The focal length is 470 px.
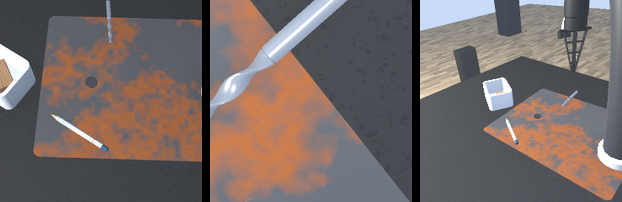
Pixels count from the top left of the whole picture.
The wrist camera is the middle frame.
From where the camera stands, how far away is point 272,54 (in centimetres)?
18.3

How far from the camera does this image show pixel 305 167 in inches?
8.31

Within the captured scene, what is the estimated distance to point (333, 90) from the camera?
201 millimetres

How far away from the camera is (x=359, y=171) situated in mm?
215

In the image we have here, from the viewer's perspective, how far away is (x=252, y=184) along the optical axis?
0.693 feet
